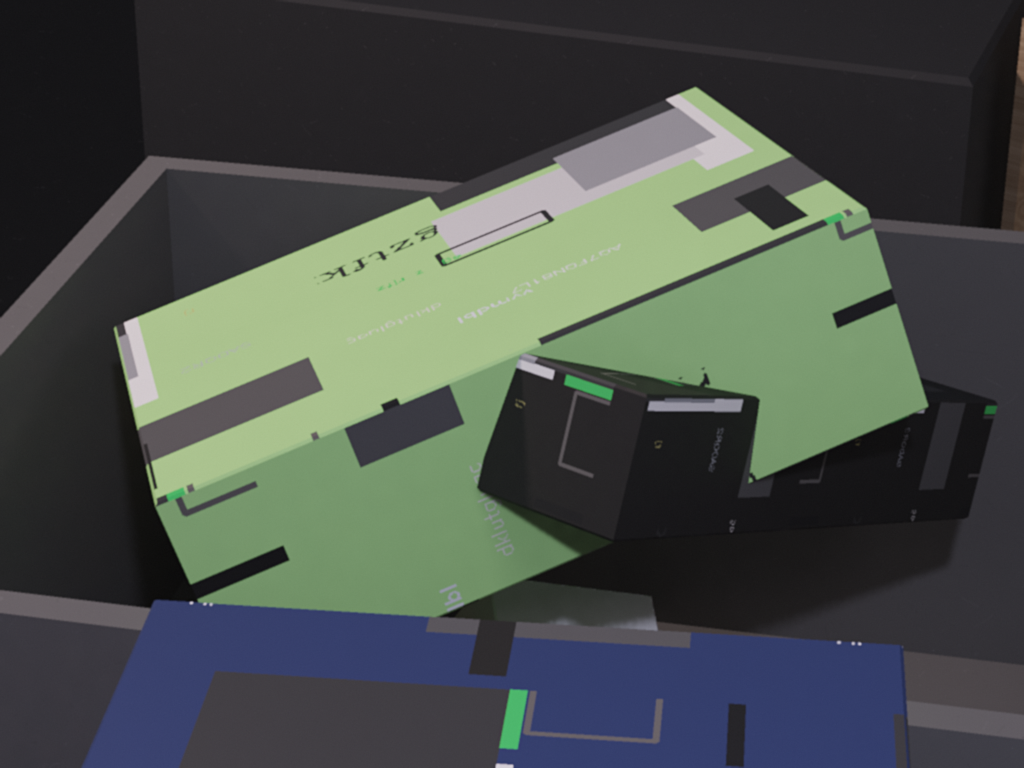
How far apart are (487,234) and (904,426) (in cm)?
13.6

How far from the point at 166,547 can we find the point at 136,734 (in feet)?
1.475

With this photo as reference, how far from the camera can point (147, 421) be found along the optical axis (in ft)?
2.283

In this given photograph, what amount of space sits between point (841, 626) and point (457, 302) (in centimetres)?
28.4

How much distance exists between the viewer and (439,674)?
50.8 centimetres

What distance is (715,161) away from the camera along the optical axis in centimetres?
72.9

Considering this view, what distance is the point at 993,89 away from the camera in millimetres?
1586

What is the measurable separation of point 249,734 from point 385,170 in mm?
1197

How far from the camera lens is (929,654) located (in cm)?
91.5

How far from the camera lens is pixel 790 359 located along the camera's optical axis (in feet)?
2.183

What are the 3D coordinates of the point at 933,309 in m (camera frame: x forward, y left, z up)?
(0.853, -0.145, 0.026)

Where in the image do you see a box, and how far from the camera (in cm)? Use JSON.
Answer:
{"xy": [410, 362], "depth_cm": 66.7}

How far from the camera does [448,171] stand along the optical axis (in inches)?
64.97

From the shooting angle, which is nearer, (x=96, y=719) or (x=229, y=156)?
(x=96, y=719)

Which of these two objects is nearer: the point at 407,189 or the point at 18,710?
the point at 18,710

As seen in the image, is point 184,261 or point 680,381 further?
point 184,261

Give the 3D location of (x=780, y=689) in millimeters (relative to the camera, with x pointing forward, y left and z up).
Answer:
(504, -54, -62)

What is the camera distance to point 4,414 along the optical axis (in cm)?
76.6
